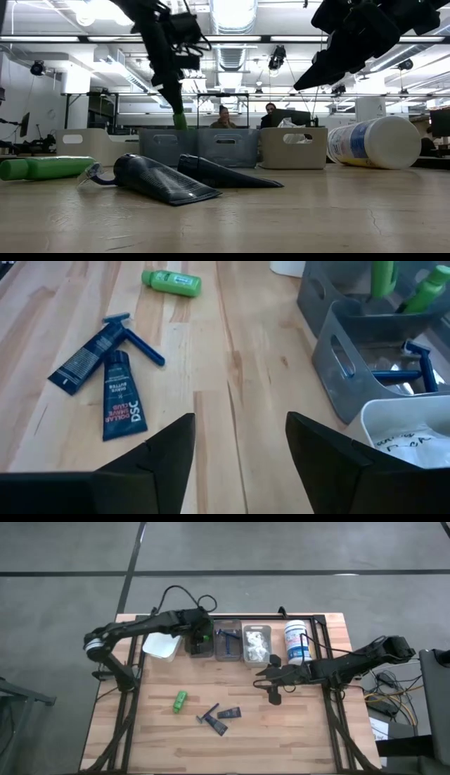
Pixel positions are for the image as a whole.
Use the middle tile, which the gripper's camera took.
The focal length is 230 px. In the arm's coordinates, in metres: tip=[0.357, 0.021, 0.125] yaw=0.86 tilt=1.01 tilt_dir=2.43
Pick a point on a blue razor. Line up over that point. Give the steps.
Blue razor: pixel (135, 343)
Going straight down, the gripper lands at: (232, 493)
Error right in the image: about -0.131 m
Error up in the image: about 0.184 m
Image right, in the arm's axes = (cos(yaw), sin(yaw)) = (cos(0.86), sin(0.86)) = (0.652, 0.758)
Image up, in the arm's axes = (-sin(yaw), cos(yaw)) = (-0.758, 0.652)
Move = error right * image right + error up * image up = -0.131 * (0.652, 0.758) + 0.184 * (-0.758, 0.652) = (-0.225, 0.021) m
Target = tip + move = (0.357, 0.021) + (-0.225, 0.021) = (0.132, 0.042) m
Length of the move = sqrt((-0.225)^2 + 0.021^2) = 0.226 m
Lined up before the move (within 0.02 m)? 0.226 >= 0.02, so no
